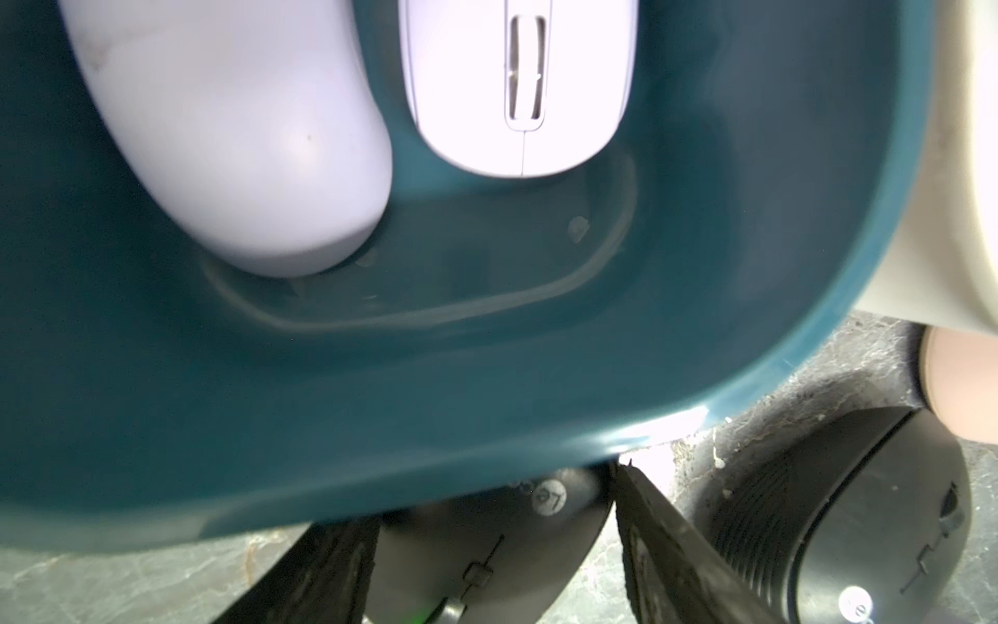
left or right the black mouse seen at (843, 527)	right
